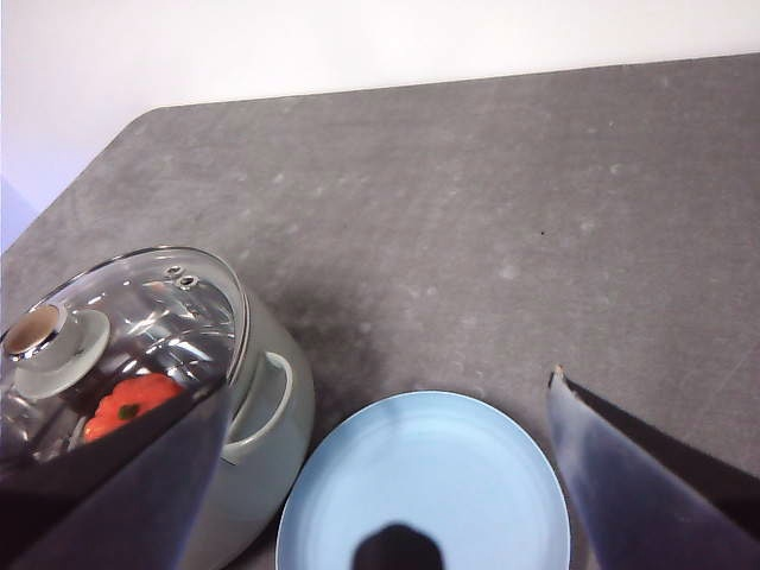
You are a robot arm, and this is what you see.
the blue plate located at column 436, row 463 in-plane gripper correction	0.036 m to the right, then 0.202 m down
the lid located at column 157, row 315 left-right offset relative to the gripper	0.201 m to the left
axial distance tip to the blue plate	0.214 m
